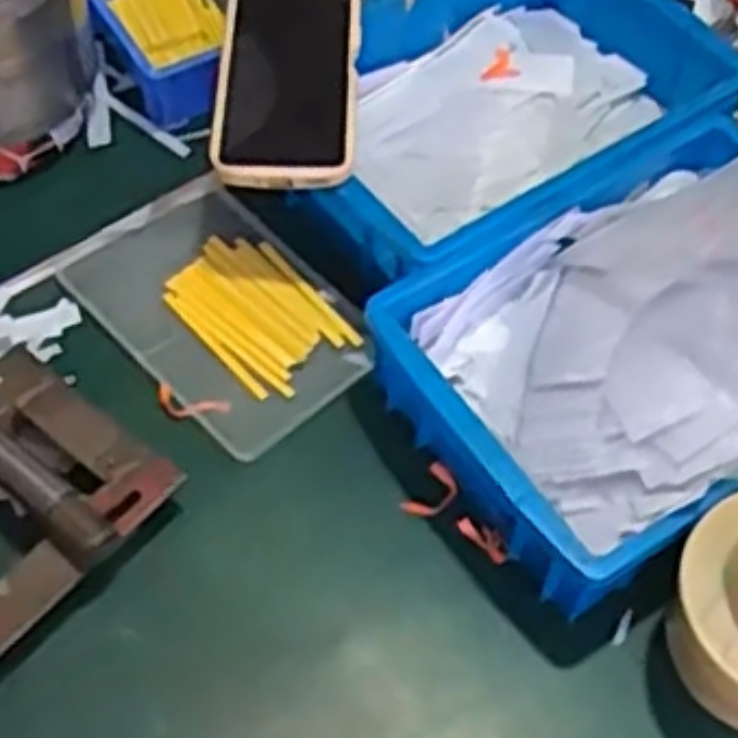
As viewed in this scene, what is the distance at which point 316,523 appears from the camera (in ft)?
2.302

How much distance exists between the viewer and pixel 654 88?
2.827 feet

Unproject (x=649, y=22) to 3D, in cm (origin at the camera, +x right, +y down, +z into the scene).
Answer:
(19.2, -23.7, 85.2)

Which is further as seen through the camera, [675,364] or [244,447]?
[244,447]

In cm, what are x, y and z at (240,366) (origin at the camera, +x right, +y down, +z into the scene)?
(-7.6, -0.1, 75.6)

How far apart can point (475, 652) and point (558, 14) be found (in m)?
0.464

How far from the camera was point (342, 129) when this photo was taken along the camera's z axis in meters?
0.718

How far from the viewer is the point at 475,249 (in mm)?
705

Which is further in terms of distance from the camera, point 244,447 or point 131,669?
point 244,447

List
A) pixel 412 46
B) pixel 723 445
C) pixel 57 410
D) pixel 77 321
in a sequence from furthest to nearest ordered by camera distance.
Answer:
pixel 412 46 > pixel 77 321 > pixel 57 410 > pixel 723 445

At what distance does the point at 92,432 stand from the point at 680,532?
1.046 ft

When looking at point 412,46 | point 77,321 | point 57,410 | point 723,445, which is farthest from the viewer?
point 412,46

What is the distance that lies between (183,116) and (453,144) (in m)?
0.181

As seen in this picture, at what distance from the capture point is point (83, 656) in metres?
0.662

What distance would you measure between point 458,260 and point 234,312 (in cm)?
15.2

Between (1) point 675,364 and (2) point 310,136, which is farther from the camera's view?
(2) point 310,136

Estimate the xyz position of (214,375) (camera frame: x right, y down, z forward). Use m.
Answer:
(-0.092, 0.004, 0.754)

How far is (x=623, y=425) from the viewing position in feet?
2.114

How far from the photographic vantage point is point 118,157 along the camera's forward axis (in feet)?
2.769

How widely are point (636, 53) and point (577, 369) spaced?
0.970 feet

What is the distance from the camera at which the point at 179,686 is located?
0.651 m

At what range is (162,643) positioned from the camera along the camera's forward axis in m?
0.667

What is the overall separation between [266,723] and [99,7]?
0.504 m
